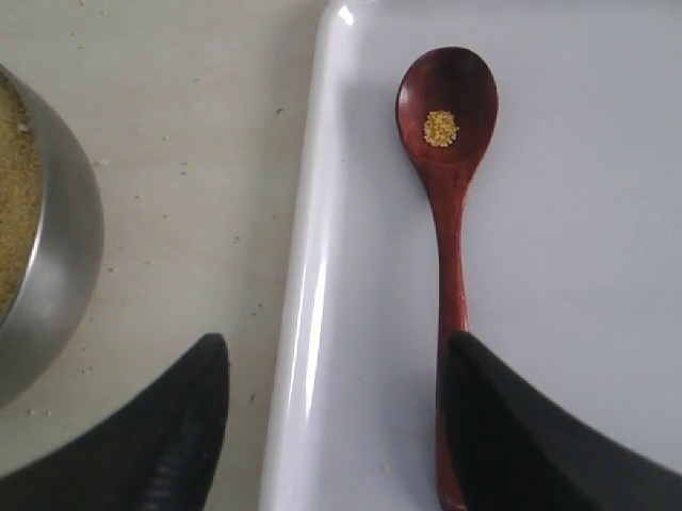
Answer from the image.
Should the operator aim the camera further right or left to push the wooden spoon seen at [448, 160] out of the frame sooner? Left
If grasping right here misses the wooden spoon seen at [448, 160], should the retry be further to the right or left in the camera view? Right
